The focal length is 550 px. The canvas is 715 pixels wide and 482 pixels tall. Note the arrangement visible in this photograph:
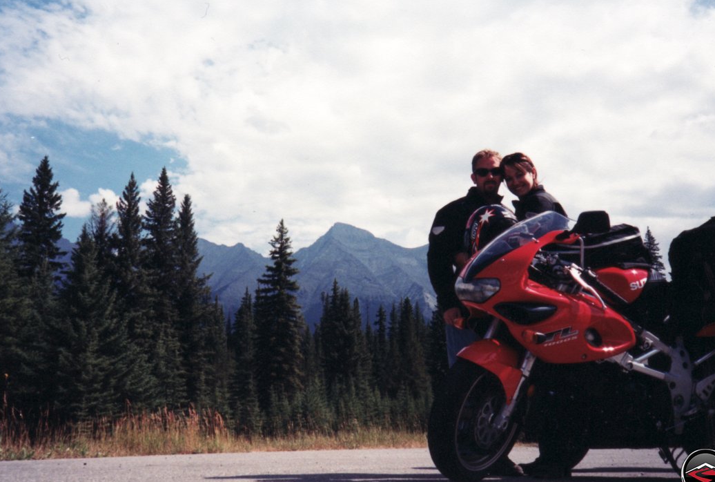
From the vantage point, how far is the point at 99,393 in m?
25.4

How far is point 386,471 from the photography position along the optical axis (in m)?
4.54

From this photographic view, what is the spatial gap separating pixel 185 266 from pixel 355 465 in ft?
153

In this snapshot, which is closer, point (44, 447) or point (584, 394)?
point (584, 394)

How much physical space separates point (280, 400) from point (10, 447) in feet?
102

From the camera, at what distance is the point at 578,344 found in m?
3.09

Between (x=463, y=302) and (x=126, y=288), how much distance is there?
4206 cm

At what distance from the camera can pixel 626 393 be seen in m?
3.20

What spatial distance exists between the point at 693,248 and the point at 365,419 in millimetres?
18664

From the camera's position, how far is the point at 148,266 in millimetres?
46911

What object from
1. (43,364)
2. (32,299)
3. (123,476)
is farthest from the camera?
(32,299)

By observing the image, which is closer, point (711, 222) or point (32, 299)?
point (711, 222)

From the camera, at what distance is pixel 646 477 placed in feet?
12.5

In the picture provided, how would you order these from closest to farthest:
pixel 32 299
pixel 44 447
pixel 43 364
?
1. pixel 44 447
2. pixel 43 364
3. pixel 32 299

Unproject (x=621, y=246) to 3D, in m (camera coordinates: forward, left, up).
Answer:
(3.51, -1.66, -0.04)

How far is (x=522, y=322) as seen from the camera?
121 inches

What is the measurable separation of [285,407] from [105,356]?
9275 mm

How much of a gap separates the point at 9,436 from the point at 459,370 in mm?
7043

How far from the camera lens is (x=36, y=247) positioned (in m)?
47.5

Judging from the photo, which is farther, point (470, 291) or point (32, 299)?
point (32, 299)

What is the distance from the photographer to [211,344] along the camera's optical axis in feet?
235

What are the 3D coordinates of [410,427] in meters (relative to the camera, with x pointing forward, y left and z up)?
(14.52, -1.38, -4.87)

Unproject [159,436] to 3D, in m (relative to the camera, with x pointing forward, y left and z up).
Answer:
(7.73, 2.77, -2.74)
